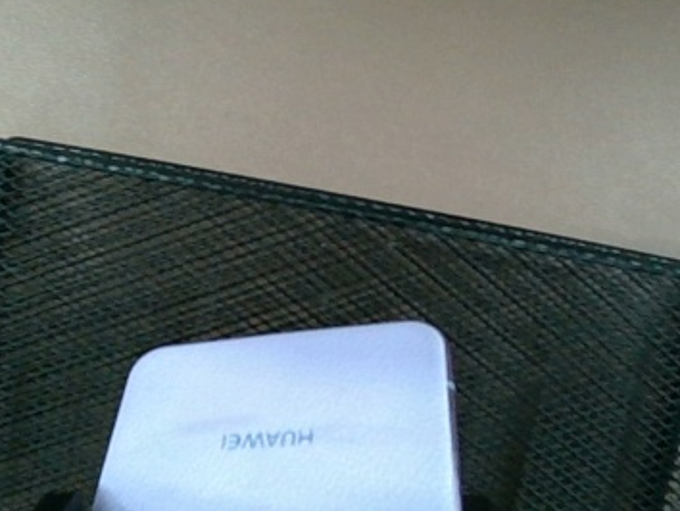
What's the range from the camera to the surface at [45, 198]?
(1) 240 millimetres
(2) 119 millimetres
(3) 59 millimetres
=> (1) 240 millimetres
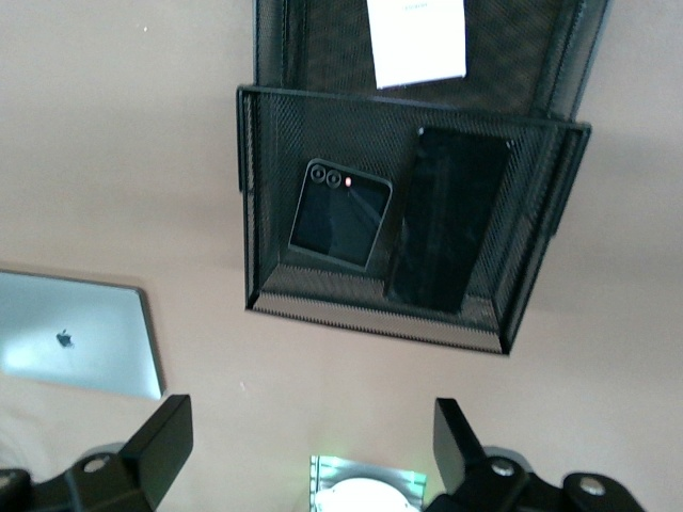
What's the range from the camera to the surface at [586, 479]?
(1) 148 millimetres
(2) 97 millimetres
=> (2) 97 millimetres
